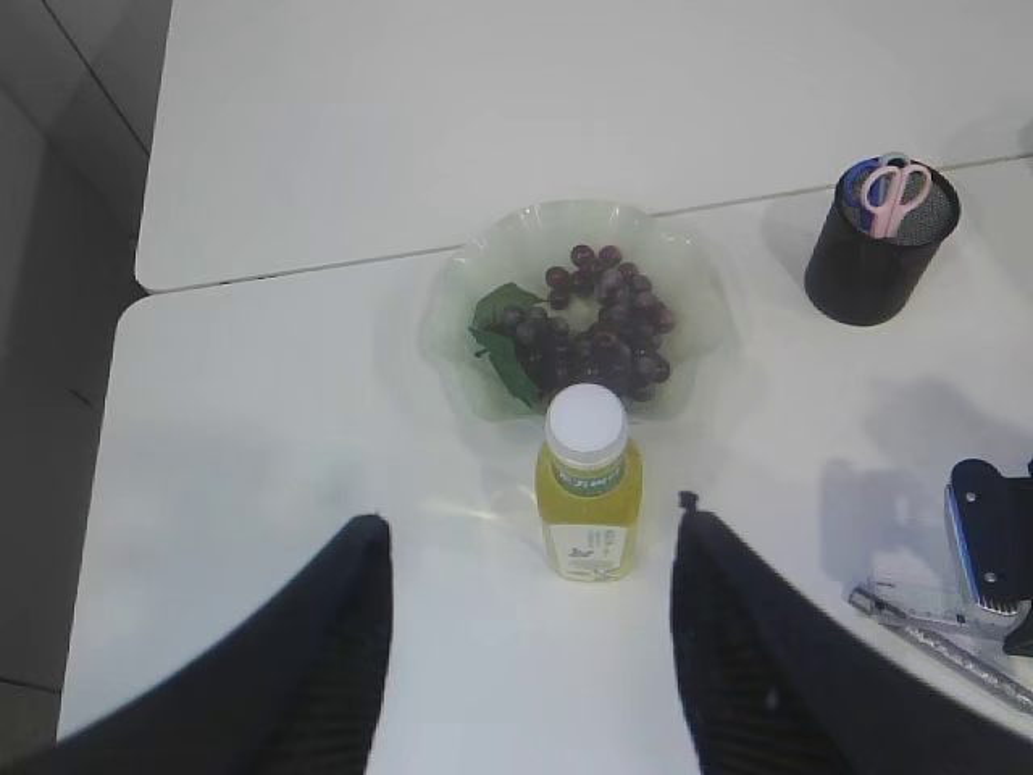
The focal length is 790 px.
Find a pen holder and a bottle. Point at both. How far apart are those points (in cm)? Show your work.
Pen holder: at (862, 278), depth ≈ 58.5 cm
Bottle: at (589, 464), depth ≈ 39.0 cm
Gap in the image plane ≈ 24.4 cm
Depth gap = 58.5 − 39.0 = 19.5 cm
Distance = √(gap in the image plane² + depth gap²) = √(24.4² + 19.5²) = 31.2 cm
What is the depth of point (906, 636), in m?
0.511
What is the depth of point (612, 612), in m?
0.540
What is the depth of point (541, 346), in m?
0.582
